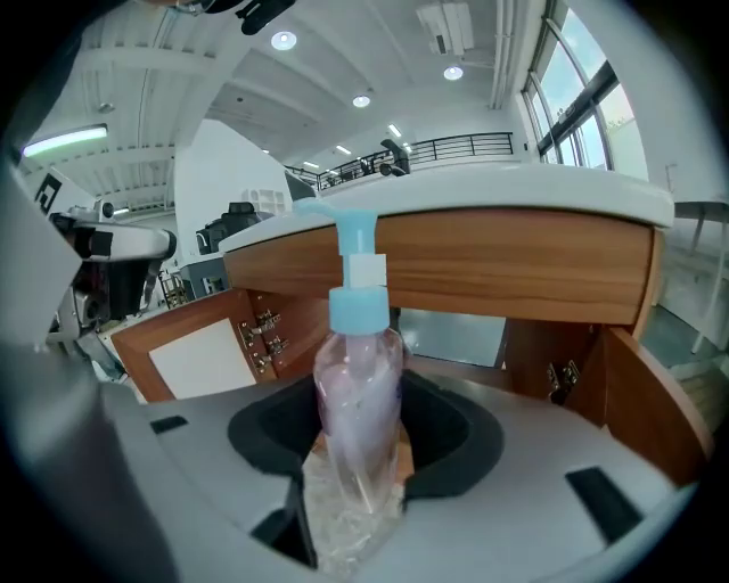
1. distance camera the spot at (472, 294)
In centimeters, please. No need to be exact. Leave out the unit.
11
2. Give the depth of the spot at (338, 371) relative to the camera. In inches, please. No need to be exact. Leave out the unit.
3
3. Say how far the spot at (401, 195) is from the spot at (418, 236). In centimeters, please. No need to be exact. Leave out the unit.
3
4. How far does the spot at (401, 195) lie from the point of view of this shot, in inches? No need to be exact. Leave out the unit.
4
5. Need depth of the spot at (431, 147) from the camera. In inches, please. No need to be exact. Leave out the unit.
176
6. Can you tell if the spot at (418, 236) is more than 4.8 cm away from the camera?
yes
